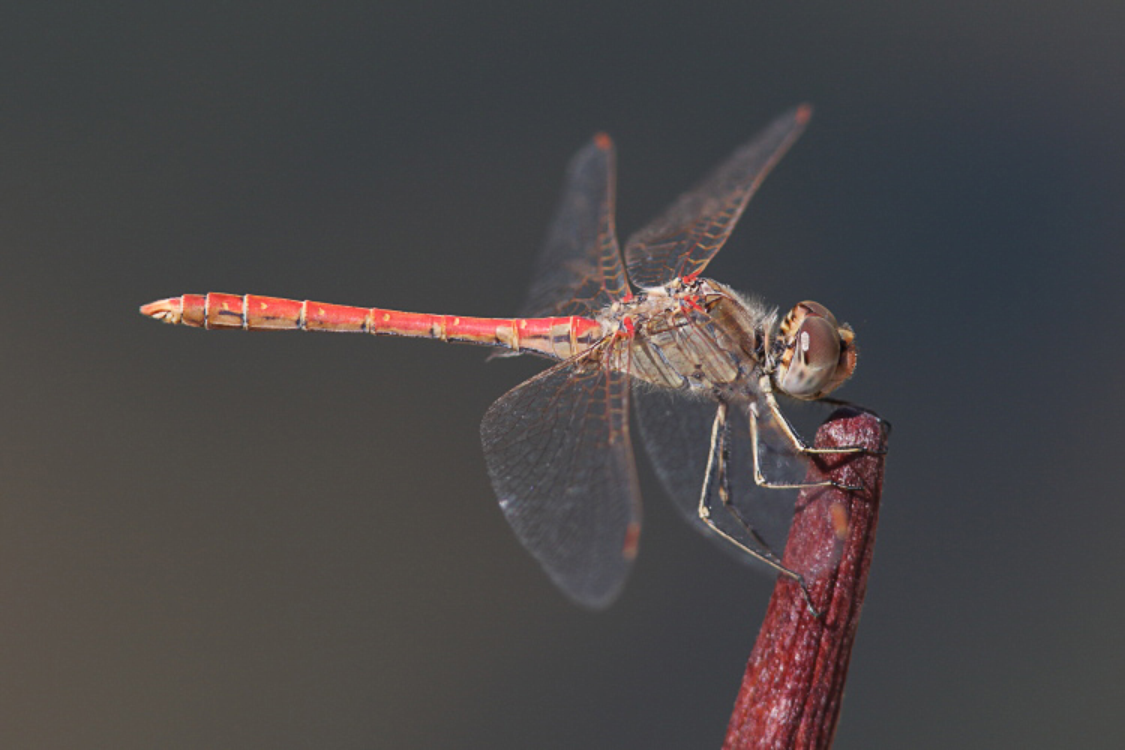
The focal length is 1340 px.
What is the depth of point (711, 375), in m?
0.073
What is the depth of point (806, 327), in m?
0.069
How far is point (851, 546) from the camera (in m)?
0.058
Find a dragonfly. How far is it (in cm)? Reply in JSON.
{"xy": [621, 369], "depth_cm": 7.6}
